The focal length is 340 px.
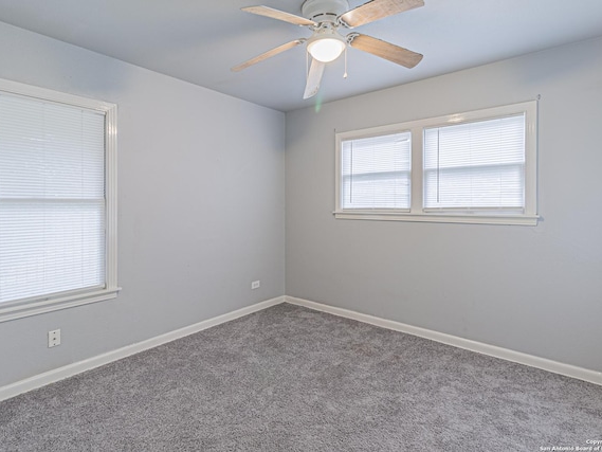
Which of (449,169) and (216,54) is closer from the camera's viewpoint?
(216,54)

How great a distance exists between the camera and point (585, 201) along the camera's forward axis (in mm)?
2604

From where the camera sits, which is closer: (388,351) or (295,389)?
(295,389)

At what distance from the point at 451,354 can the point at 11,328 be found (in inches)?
135

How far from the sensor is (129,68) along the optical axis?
9.50 ft

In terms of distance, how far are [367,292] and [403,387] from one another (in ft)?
4.65

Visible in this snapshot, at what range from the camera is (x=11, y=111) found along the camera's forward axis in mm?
2282

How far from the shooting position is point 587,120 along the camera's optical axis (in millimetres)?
2575

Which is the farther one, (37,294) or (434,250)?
(434,250)

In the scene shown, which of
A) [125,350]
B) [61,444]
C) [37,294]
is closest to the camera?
[61,444]

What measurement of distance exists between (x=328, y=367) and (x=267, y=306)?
66.3 inches

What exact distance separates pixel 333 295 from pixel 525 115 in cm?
258

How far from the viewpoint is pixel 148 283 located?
122 inches

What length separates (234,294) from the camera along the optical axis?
3.93 m

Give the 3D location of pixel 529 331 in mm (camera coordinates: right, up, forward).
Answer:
(1867, -865, 2871)

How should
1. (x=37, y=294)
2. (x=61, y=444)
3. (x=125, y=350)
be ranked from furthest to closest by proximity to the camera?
(x=125, y=350) > (x=37, y=294) > (x=61, y=444)

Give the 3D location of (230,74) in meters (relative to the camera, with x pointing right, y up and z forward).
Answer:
(-0.65, 1.38, 3.14)

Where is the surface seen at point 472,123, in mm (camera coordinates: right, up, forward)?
(1520, 912, 3104)

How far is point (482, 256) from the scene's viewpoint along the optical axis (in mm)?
3087

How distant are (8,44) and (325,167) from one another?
2.97 metres

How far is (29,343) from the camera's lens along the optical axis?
239 centimetres

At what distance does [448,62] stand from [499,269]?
1.81m

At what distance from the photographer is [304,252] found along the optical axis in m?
4.39
